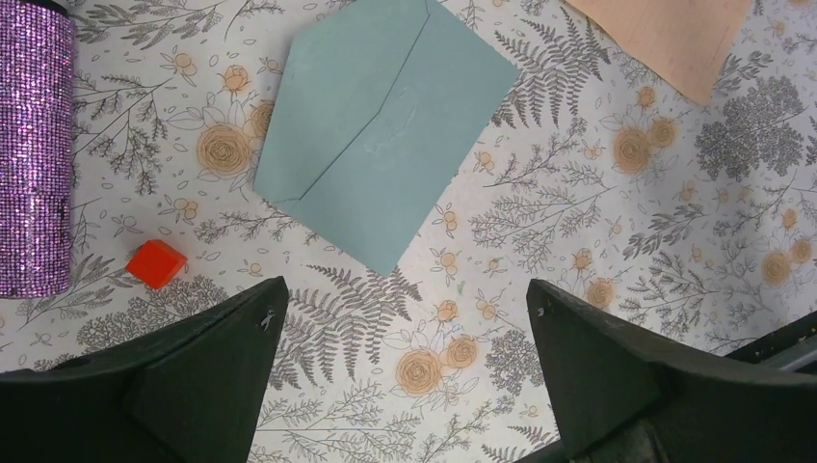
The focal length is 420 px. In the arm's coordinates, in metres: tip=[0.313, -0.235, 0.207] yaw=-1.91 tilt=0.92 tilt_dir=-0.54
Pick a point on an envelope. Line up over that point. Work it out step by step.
Envelope: pixel (385, 145)
Spot straight below the gripper: (348, 263)
Offset right in the image ≈ 0.030 m
Offset up in the image ≈ 0.098 m
Image right, in the arm's axes = (cos(yaw), sin(yaw)) = (cos(-1.91), sin(-1.91)) = (-0.333, -0.943)
Image up, in the arm's axes = (-sin(yaw), cos(yaw)) = (0.943, -0.333)
Move = offset right × image right + offset up × image up = 0.030 × (-0.333, -0.943) + 0.098 × (0.943, -0.333) = (0.082, -0.061) m
Goal = tip + move = (0.313, -0.235) + (0.082, -0.061) = (0.395, -0.296) m
Distance to move = √(0.082² + (-0.061)²) = 0.102 m
Lined up before moving (within 0.02 m)? 0.102 ≥ 0.02, so no
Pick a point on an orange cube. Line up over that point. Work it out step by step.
Orange cube: pixel (155, 263)
Spot straight below the gripper: (348, 263)
Offset right in the image ≈ -0.135 m
Offset up in the image ≈ 0.002 m
Image right, in the arm's axes = (cos(yaw), sin(yaw)) = (cos(-1.91), sin(-1.91)) = (-0.333, -0.943)
Image up, in the arm's axes = (-sin(yaw), cos(yaw)) = (0.943, -0.333)
Move = offset right × image right + offset up × image up = -0.135 × (-0.333, -0.943) + 0.002 × (0.943, -0.333) = (0.047, 0.127) m
Goal = tip + move = (0.313, -0.235) + (0.047, 0.127) = (0.360, -0.108) m
Distance to move = √(0.047² + 0.127²) = 0.135 m
Lined up before moving (within 0.02 m)? 0.135 ≥ 0.02, so no
